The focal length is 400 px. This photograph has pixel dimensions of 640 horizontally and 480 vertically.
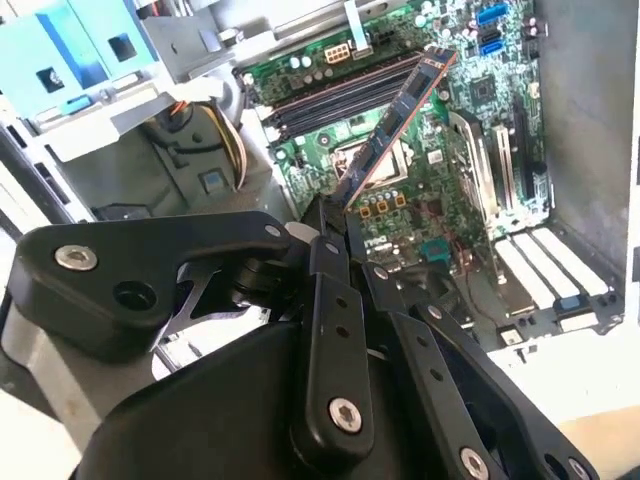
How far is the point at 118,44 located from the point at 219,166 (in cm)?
20.0

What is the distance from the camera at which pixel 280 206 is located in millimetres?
379

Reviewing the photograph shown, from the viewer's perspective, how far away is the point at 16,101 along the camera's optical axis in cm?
20.4

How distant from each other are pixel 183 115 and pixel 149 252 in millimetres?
326

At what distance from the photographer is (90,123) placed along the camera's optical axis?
0.218m

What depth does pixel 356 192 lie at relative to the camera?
0.531 ft

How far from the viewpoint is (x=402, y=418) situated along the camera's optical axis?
0.076 meters

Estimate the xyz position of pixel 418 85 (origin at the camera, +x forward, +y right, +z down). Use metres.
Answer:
(0.155, 0.039, -0.061)

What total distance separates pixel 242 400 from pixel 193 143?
356 mm

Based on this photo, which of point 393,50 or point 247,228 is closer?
point 247,228

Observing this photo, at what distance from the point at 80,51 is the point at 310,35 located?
19.5 centimetres

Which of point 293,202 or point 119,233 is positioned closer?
point 119,233

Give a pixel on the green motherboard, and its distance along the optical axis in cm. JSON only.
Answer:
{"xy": [430, 191], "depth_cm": 39.7}

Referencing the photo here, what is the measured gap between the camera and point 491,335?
30.9 cm

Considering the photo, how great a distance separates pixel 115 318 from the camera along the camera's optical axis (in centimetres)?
6.3

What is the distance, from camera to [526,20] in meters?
0.317

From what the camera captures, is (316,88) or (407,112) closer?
(407,112)

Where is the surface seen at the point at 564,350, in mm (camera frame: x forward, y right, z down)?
(289, 181, 82)
